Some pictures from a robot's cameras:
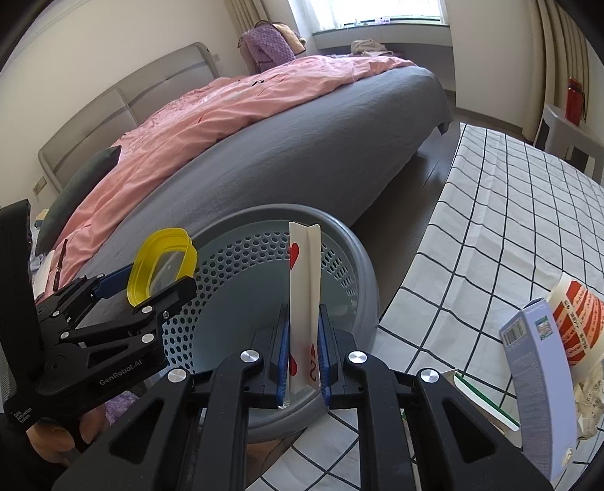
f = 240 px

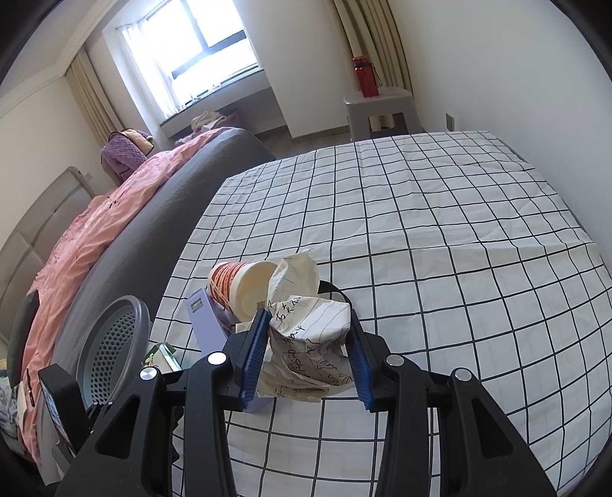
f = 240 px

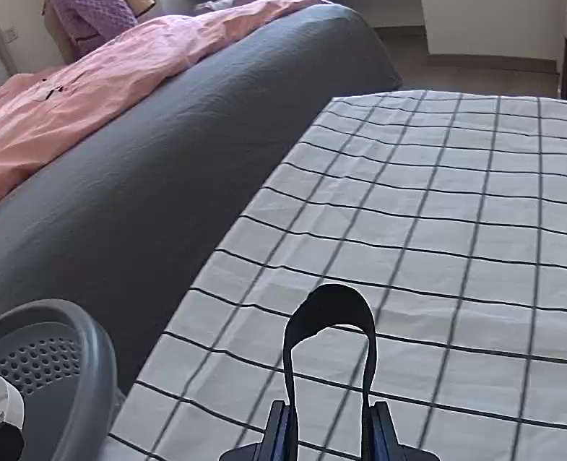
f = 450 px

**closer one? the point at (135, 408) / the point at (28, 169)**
the point at (135, 408)

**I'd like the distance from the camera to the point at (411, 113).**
473 millimeters

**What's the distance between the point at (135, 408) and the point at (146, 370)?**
27 millimeters

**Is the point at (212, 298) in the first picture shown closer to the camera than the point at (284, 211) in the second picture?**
yes

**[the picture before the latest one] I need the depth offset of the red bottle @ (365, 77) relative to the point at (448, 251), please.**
486 millimeters

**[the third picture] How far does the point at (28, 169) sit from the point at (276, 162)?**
428 millimeters

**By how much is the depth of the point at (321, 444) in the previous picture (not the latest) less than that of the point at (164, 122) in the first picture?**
904 millimeters

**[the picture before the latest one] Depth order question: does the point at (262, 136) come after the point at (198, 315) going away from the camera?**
yes

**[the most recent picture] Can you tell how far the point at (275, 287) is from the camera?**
297 millimeters

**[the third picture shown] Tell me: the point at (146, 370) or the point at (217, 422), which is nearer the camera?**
the point at (217, 422)

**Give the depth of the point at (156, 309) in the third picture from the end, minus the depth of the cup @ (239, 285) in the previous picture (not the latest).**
-91 millimeters

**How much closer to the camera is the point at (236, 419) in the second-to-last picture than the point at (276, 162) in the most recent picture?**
621 millimeters

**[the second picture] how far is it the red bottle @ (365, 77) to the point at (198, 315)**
982 millimeters

